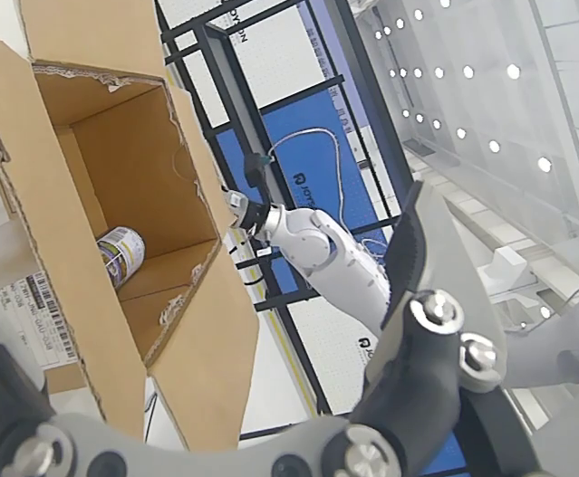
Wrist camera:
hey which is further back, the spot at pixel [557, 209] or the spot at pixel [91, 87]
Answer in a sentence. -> I think the spot at pixel [557, 209].
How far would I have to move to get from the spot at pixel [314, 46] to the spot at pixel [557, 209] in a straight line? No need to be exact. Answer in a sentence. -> That's roughly 4.4 m.
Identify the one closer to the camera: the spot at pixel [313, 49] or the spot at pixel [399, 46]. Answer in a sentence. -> The spot at pixel [313, 49] is the nearer one.
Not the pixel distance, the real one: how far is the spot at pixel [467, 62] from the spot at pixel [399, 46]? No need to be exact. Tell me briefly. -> Approximately 0.9 m.
